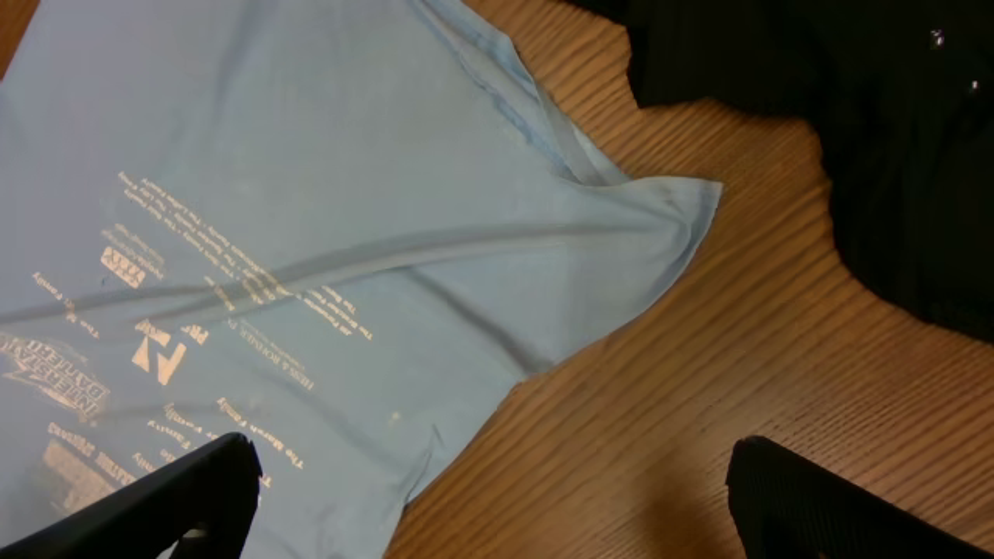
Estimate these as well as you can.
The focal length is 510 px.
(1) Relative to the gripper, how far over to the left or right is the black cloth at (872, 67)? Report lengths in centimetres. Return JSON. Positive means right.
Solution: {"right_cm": 19.9}
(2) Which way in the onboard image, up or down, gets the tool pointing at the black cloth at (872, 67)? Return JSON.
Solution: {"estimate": "up"}
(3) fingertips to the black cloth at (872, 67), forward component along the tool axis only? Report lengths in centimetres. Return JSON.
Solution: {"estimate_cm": 21.5}
